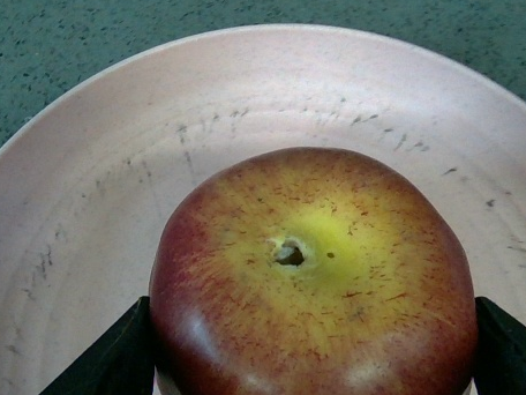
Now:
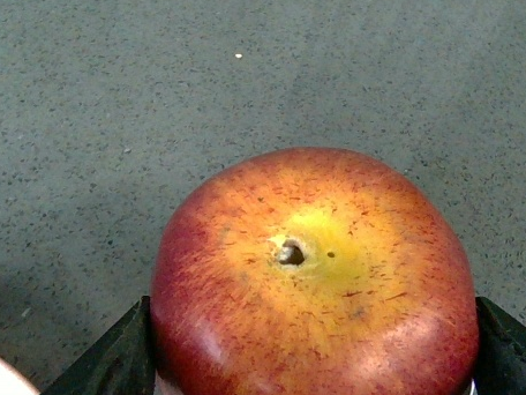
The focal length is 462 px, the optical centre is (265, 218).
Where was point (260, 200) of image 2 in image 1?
moved
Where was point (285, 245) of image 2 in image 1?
moved
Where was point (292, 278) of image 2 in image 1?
moved
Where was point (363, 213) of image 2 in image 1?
moved
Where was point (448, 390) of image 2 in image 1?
on the gripper
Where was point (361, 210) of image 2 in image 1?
moved
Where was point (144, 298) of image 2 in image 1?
on the gripper
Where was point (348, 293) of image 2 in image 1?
moved
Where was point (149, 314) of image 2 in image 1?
on the gripper
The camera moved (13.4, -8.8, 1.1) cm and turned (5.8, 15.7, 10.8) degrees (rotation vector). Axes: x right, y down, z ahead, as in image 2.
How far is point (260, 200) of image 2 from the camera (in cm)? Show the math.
Match in image 1: it moved, so can't triangulate
Estimated depth ≈ 9.0 cm
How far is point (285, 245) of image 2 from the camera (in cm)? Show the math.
Match in image 1: it moved, so can't triangulate
Estimated depth ≈ 8.5 cm
